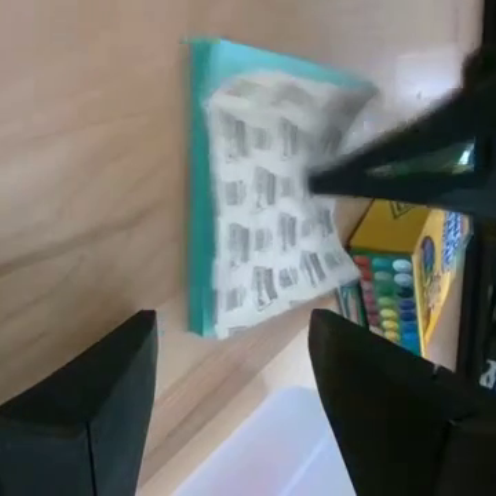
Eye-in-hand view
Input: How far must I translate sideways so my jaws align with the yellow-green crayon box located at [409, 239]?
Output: right 3.2 inches
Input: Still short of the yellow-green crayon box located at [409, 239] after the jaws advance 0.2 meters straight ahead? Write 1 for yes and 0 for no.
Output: 0
